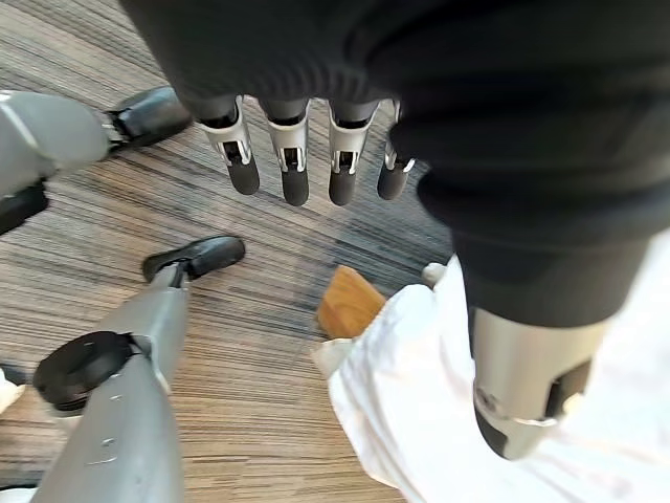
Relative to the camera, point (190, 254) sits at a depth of 59.2 centimetres.
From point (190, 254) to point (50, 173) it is 30.2 centimetres.
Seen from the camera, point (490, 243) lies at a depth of 6.6 centimetres.
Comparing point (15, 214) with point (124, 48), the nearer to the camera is point (15, 214).
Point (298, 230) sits 67.3 centimetres from the camera.
